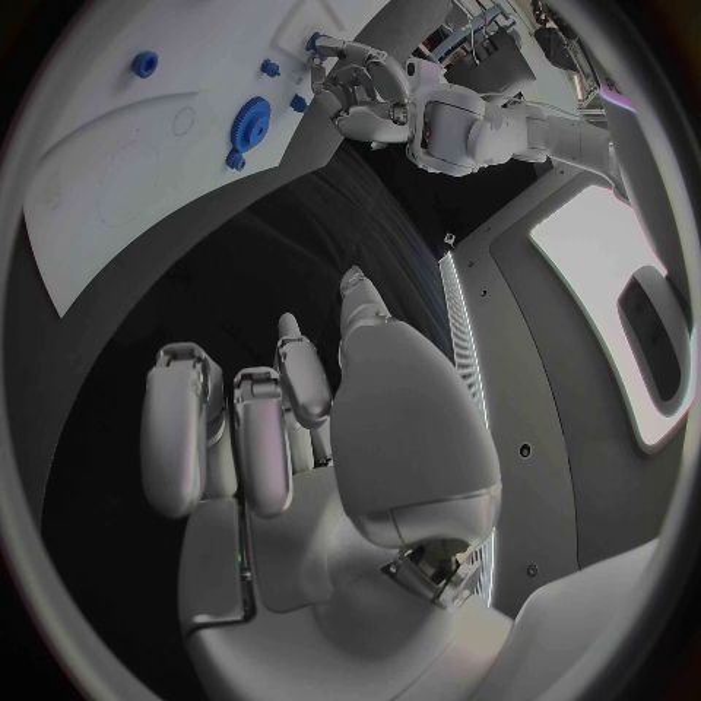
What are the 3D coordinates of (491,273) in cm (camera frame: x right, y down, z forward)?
(176.8, -73.8, 192.1)

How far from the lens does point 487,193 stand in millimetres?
2109

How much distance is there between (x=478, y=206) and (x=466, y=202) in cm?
21.1

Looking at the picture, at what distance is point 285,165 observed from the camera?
1.179 ft

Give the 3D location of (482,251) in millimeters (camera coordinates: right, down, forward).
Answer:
(1889, -1079, 2184)

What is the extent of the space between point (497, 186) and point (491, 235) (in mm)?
670

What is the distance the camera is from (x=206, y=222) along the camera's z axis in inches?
9.36

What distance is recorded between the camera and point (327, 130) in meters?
0.401

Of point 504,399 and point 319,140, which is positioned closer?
point 319,140

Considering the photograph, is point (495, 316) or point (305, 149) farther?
point (495, 316)

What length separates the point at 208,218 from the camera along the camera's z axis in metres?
0.235

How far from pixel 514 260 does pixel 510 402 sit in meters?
1.400

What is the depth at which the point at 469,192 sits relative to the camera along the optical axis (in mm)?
2177

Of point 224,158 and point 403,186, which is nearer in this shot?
point 224,158

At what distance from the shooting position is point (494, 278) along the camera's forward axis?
6.104 feet

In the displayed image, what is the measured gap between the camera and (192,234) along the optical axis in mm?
219

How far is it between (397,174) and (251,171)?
9.108ft
